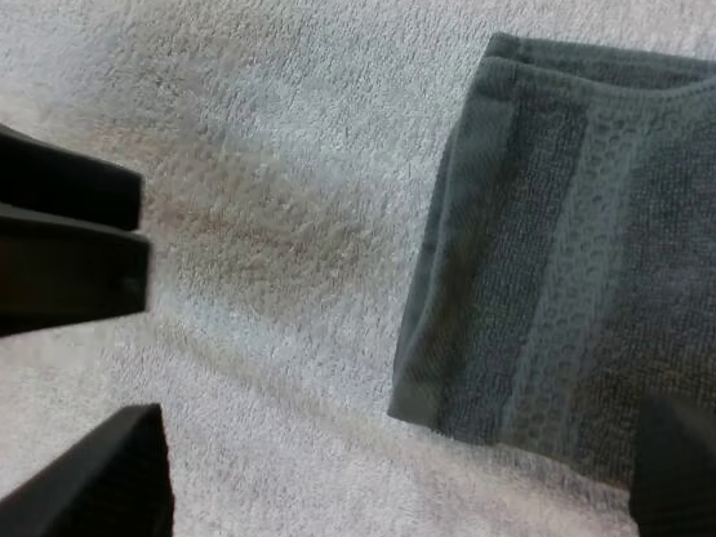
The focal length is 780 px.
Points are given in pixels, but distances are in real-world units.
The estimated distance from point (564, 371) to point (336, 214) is 12.7 cm.
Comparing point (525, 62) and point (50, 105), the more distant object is point (50, 105).
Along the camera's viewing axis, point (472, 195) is 30.9 cm out.
